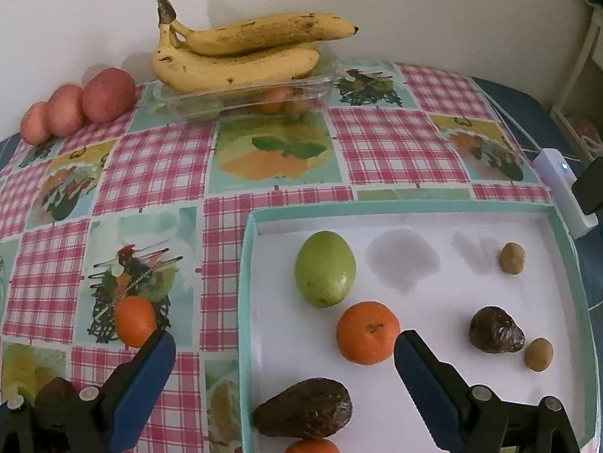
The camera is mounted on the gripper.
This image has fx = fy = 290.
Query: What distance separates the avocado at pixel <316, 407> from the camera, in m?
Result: Around 0.138 metres
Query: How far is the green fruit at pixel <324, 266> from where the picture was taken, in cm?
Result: Around 16.7 centimetres
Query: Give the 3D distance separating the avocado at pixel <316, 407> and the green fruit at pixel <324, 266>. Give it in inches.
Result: Around 3.1 inches
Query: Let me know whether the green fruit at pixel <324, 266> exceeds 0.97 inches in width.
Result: Yes
